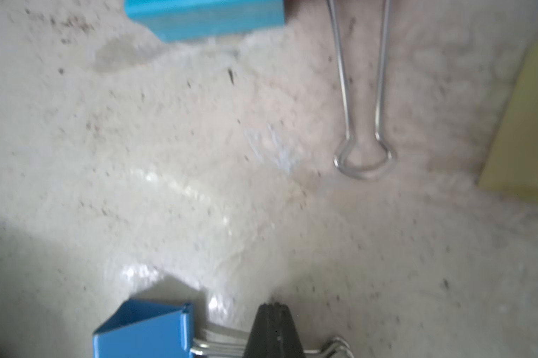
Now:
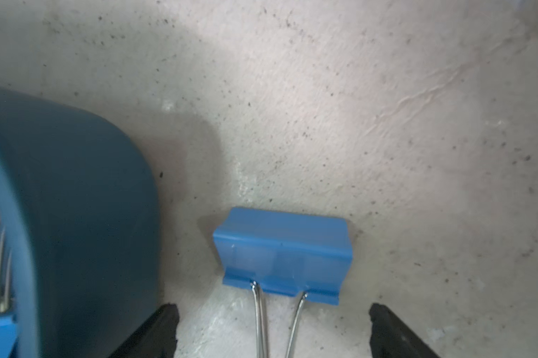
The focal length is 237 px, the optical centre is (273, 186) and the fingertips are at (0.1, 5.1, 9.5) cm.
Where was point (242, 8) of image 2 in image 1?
[62, 205]
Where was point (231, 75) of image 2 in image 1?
[64, 263]
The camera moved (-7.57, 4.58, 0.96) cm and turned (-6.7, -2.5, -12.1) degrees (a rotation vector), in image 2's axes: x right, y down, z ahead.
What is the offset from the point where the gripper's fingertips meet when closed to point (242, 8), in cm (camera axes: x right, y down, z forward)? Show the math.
Same point in image 1: (62, 205)
Lens distortion: small
Corrected for the turn = (62, 205) rotated by (6.7, 2.5, 12.1) degrees = (82, 135)
Disparity in x = 82 - 242 = -160 px
Pixels from centre = 82 - 273 = -191 px
Depth = (focal length * move right - pixels from centre * move ahead) / disparity = (237 * (-7.57) - (-191) * 0.96) / (-160) = (-1794.09 - (-183.36)) / (-160) = -1610.73 / (-160) = 10.1 cm
Right of the camera ≈ -1.3 cm
Down from the camera ≈ -7.1 cm
Offset = (right, down, depth) - fingertips = (-1.3, -7.1, 10.1) - (0.1, 5.1, 9.5) = (-1.4, -12.2, 0.6) cm
Between the fingers? no
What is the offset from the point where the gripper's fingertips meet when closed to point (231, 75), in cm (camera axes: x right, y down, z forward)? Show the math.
Same point in image 1: (64, 263)
Lens distortion: small
Corrected for the turn = (64, 263) rotated by (6.7, 2.5, 12.1) degrees = (78, 190)
Disparity in x = 78 - 231 = -153 px
Pixels from centre = 78 - 273 = -195 px
Depth = (focal length * move right - pixels from centre * move ahead) / disparity = (237 * (-7.57) - (-195) * 0.96) / (-153) = (-1794.09 - (-187.2)) / (-153) = -1606.89 / (-153) = 10.5 cm
Right of the camera ≈ -1.8 cm
Down from the camera ≈ -4.6 cm
Offset = (right, down, depth) - fingertips = (-1.8, -4.6, 10.5) - (0.1, 5.1, 9.5) = (-1.9, -9.7, 1.0) cm
Between the fingers? no
